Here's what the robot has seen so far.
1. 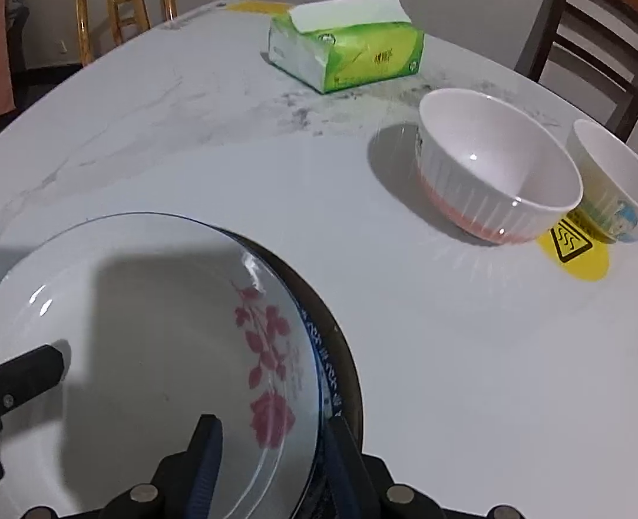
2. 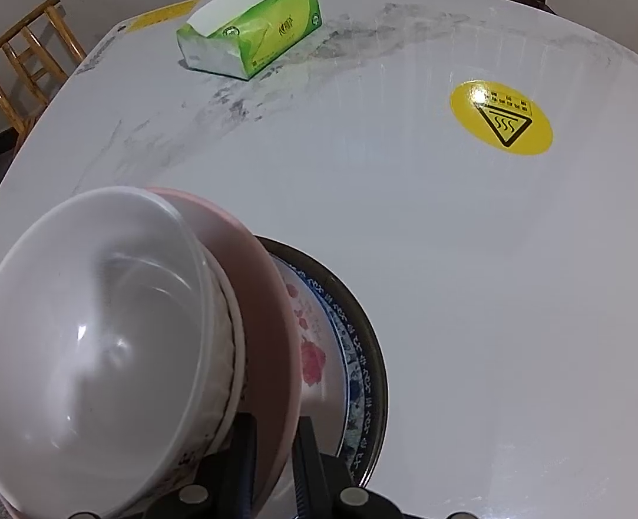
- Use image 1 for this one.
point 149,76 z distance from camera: 35.0 cm.
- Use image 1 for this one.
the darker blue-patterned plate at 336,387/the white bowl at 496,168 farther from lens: The white bowl.
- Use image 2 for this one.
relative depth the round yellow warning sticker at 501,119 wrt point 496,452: 10.7 cm.
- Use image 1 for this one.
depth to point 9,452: 10.6 cm.
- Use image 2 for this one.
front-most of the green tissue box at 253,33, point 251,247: Point 251,247.
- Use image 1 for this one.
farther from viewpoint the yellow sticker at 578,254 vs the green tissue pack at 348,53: The green tissue pack.
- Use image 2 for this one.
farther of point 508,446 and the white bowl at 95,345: Point 508,446.
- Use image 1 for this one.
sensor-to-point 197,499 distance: 6.9 cm.
